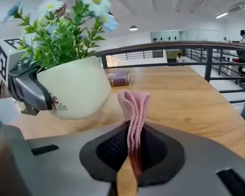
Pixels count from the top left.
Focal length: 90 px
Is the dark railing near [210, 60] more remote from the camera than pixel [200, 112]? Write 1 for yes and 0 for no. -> 1
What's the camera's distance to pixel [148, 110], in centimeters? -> 27.5 centimeters
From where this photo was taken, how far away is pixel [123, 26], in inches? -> 178.5 inches
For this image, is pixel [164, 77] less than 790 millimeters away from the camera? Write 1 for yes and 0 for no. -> 1
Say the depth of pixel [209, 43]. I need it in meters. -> 0.450 meters
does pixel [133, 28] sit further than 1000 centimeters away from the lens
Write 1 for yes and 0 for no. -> 0
